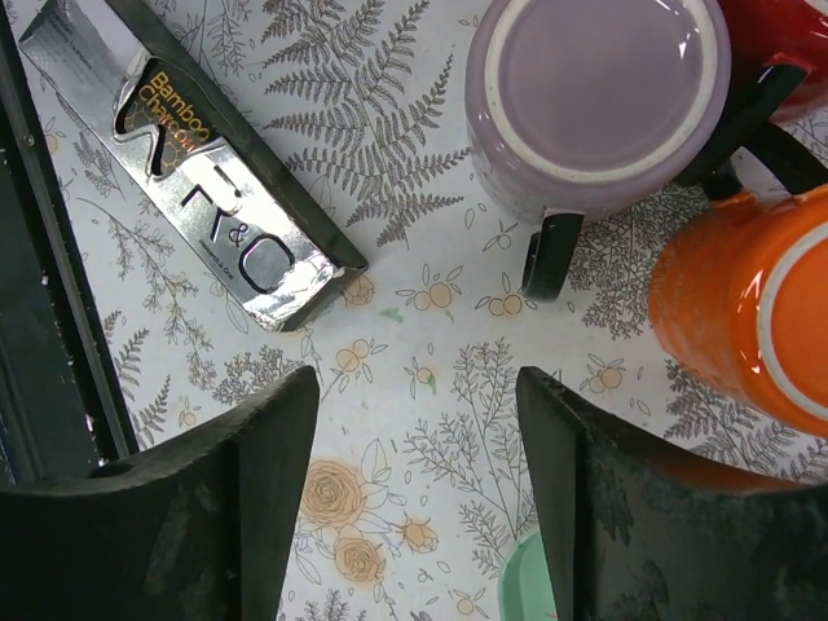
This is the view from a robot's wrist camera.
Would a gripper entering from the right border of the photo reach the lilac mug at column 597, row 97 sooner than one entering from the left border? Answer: Yes
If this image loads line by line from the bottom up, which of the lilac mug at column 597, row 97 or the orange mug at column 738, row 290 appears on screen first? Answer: The orange mug
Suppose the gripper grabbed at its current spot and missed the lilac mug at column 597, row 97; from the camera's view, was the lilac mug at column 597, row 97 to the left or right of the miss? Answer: Right
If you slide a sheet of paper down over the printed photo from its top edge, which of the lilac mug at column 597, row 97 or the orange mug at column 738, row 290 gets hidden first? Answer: The lilac mug
